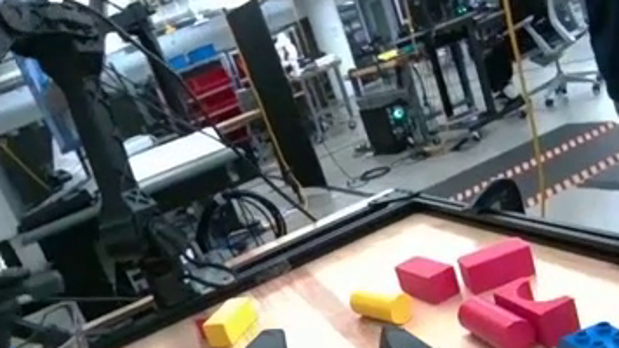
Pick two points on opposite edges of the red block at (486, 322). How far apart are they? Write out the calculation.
Actual size: about 6.3 cm
Edges: (459, 309), (532, 346)
Size in pixels = sqrt((532 - 459)^2 + (346 - 309)^2) = 82 px
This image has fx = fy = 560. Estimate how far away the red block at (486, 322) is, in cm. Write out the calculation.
Depth = focal length * actual size / size in pixels = 560 * 6.3 / 82 = 43.0 cm
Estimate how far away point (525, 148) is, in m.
4.204
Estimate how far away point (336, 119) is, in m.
5.592
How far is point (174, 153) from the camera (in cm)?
131.7
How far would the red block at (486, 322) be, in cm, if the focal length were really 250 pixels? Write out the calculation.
Depth = focal length * actual size / size in pixels = 250 * 6.3 / 82 = 19.2 cm
